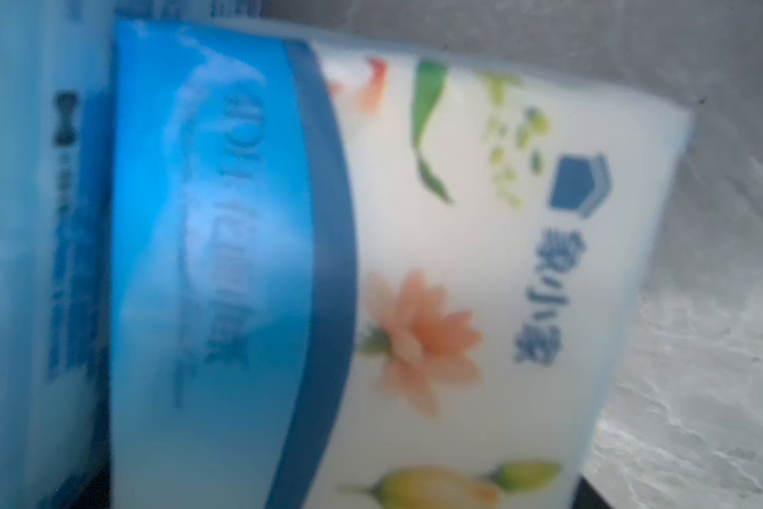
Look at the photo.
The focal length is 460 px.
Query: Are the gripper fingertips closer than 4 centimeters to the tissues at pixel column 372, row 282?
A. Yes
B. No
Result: B. No
